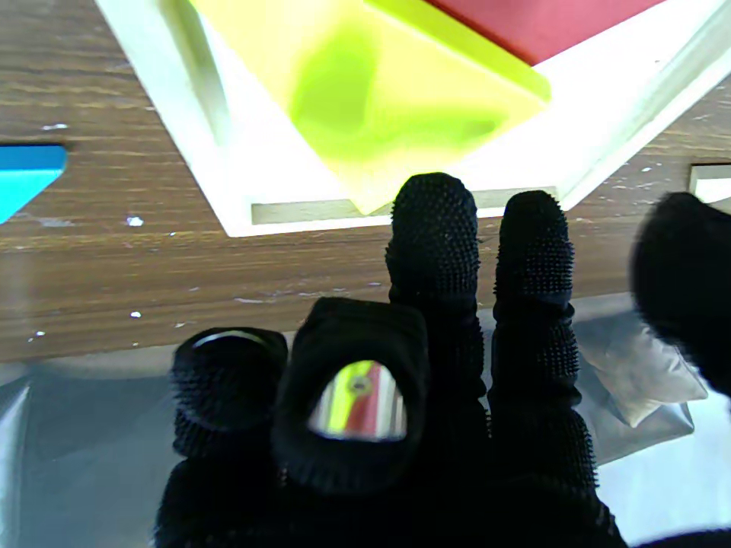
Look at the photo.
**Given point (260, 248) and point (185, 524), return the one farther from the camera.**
point (260, 248)

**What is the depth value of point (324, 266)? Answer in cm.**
25.1 centimetres

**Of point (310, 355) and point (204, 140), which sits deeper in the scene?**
point (204, 140)

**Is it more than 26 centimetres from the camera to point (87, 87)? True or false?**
false

